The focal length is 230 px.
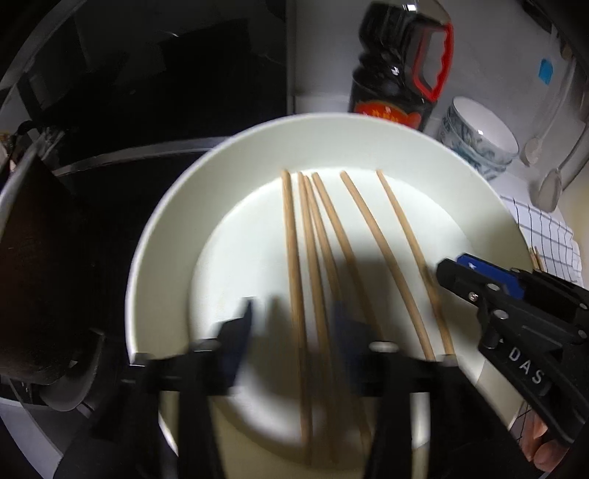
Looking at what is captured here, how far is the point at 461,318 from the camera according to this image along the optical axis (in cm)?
14.6

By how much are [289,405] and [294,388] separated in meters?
0.01

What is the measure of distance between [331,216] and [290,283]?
0.215ft

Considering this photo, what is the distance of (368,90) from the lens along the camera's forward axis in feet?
0.59

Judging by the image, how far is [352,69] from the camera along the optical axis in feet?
0.76

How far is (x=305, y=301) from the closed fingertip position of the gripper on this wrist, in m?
0.02

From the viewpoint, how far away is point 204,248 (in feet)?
0.56

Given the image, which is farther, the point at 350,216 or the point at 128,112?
the point at 128,112

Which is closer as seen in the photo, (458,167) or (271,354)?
(271,354)

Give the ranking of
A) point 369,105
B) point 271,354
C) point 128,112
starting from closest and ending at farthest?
1. point 271,354
2. point 369,105
3. point 128,112

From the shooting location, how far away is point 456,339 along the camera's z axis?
0.14 meters

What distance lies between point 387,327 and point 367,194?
118mm

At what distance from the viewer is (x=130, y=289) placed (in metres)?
0.10

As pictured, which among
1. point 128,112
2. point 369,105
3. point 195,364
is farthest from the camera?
point 128,112

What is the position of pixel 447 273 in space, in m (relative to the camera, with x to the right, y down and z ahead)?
(0.096, 0.017, 0.118)

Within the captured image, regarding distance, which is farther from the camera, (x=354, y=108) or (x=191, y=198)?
(x=354, y=108)

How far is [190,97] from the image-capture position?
0.21 metres

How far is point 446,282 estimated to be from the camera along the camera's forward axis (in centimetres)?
11.9

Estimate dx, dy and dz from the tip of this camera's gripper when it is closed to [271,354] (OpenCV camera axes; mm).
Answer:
(-15, 36, 6)

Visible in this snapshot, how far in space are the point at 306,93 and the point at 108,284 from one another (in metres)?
0.35

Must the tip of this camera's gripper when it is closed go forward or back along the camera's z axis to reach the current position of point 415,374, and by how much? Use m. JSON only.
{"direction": "back", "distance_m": 0.066}

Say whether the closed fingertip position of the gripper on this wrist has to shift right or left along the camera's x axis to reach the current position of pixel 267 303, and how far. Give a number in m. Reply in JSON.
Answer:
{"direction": "left", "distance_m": 0.019}

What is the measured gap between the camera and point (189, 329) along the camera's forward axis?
141 millimetres

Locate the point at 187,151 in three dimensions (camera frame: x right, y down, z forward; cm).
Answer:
(-14.7, -13.1, 26.7)

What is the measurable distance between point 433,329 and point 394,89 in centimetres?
21.8

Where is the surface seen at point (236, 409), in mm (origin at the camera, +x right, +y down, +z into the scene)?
(-39, 108, 117)

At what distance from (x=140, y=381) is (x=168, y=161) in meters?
0.29
